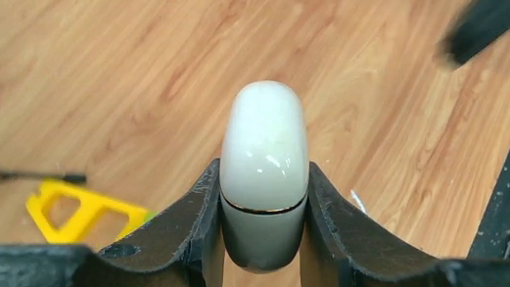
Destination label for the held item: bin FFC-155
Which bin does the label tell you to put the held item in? FFC-155
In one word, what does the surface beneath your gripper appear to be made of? Wood
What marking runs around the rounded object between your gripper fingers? A thin dark line
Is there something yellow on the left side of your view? Yes, there is
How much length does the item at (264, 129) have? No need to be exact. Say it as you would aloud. Five centimetres
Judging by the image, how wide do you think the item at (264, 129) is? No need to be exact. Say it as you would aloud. Two centimetres
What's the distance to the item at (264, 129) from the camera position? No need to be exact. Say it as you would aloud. Ten centimetres
